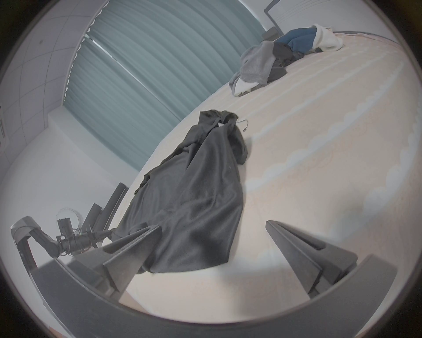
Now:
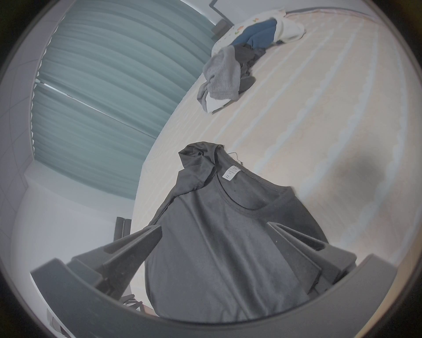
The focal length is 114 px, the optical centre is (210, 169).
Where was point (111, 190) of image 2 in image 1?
[124, 156]
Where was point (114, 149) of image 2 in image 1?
[139, 119]
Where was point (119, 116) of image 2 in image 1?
[154, 90]
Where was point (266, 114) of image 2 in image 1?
[287, 93]
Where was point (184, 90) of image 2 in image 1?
[221, 83]
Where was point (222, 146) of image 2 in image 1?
[236, 116]
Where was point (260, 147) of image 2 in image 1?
[273, 114]
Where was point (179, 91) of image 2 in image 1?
[216, 83]
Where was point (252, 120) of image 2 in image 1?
[273, 97]
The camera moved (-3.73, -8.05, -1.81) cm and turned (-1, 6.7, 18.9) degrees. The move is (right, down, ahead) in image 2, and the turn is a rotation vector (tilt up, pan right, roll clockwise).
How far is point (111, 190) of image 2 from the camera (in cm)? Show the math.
Match in image 1: (124, 156)
Lens distortion: too large to triangulate
Estimated depth ≈ 187.2 cm
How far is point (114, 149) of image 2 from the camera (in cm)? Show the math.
Match in image 1: (139, 119)
Lens distortion: too large to triangulate
Estimated depth ≈ 141.2 cm
